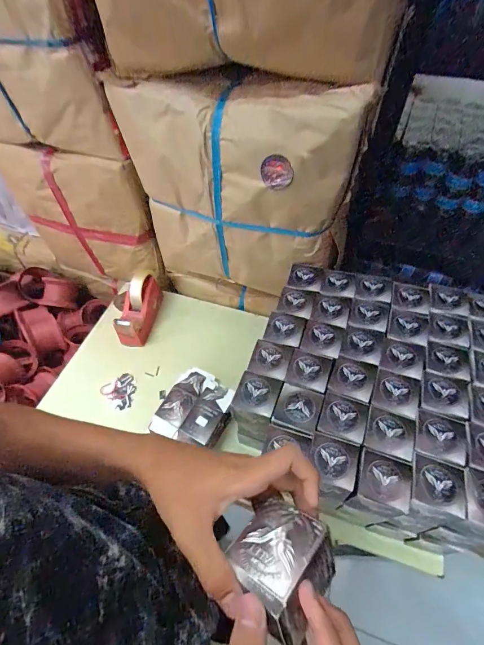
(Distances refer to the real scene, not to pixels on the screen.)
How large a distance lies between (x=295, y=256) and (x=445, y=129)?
0.434 metres

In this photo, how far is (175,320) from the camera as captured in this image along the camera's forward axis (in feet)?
2.655

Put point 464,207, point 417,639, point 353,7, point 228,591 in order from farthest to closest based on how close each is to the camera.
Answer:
1. point 417,639
2. point 464,207
3. point 353,7
4. point 228,591

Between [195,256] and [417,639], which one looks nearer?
[195,256]

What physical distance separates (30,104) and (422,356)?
0.786 meters

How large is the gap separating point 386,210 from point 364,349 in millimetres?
411

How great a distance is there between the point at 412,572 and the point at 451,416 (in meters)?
1.298

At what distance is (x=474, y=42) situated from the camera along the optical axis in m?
0.446

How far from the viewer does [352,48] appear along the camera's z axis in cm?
38.0

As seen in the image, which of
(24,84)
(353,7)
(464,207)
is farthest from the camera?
(464,207)

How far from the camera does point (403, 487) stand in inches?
15.47

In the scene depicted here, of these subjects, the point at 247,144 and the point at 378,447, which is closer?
the point at 378,447

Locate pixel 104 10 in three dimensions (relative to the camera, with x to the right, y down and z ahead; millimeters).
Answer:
(-187, -425, 447)

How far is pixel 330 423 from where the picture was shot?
0.441m

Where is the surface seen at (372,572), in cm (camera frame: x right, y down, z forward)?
(55.4, 106.7, 139.5)

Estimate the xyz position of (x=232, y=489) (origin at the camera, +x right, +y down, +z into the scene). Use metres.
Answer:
(-0.008, 0.136, 0.267)

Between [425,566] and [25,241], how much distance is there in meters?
1.280

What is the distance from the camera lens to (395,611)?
1.269m

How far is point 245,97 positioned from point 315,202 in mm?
176

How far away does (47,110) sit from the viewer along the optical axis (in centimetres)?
58.2

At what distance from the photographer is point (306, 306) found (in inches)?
21.89

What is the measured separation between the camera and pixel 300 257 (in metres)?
0.607

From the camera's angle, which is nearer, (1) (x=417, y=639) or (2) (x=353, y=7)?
(2) (x=353, y=7)
